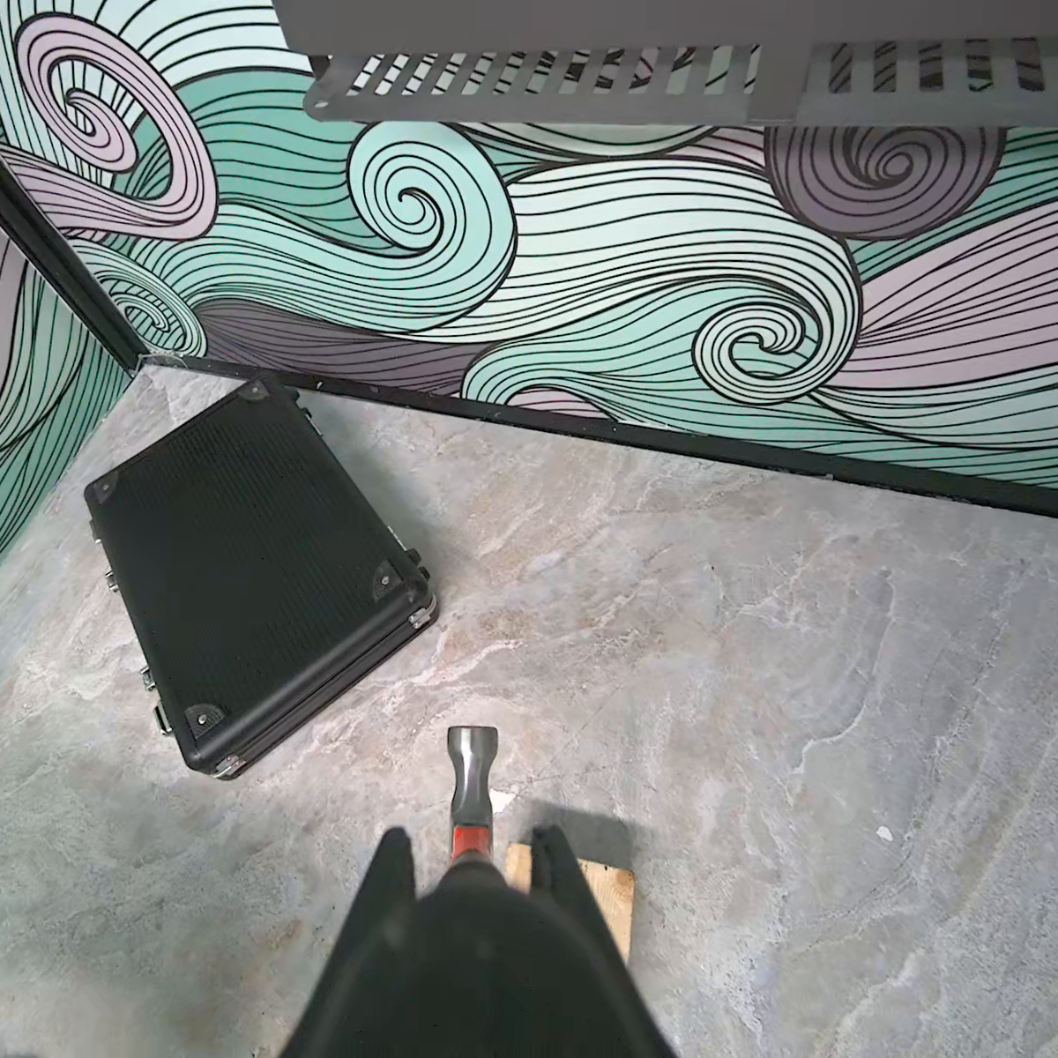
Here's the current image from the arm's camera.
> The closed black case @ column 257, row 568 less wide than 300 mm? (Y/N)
Y
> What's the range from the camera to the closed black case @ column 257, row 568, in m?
0.486 m
